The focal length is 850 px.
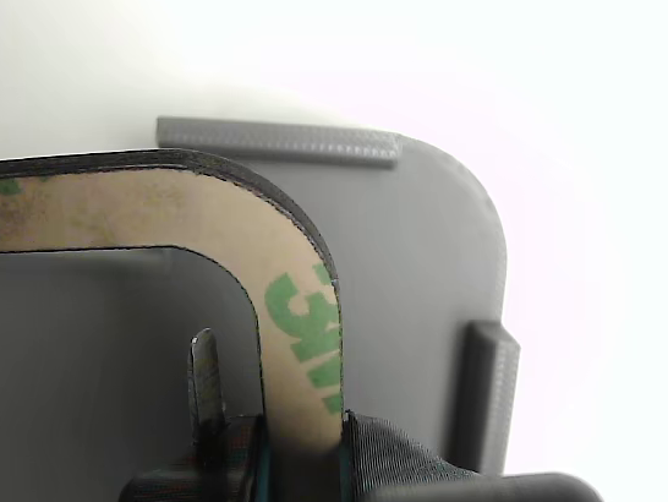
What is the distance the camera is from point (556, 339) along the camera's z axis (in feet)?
0.87

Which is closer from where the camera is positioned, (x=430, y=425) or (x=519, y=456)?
(x=430, y=425)

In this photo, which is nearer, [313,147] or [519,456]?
[313,147]

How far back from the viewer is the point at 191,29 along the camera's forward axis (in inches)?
9.83

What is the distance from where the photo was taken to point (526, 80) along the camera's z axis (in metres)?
0.26

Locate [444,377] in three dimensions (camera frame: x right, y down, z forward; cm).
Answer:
(2.8, 3.2, 21.1)

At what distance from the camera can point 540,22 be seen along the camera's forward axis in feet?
0.83

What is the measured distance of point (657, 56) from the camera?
25.5 cm

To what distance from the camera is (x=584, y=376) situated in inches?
10.57

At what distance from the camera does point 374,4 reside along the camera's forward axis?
25.1cm

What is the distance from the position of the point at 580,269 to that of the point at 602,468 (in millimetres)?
72

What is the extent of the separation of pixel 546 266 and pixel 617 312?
0.03 m

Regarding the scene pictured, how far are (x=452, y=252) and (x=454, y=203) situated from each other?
0.01 m

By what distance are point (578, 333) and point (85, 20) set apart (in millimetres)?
189

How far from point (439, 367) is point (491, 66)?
0.329 feet

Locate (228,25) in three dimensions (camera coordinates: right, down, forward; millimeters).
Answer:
(-33, -70, 250)

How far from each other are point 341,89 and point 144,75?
6.1cm

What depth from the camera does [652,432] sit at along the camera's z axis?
0.894ft

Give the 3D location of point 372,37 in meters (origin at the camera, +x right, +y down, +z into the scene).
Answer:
(0.012, -0.066, 0.252)

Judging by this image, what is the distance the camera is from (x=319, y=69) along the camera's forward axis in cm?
25.3
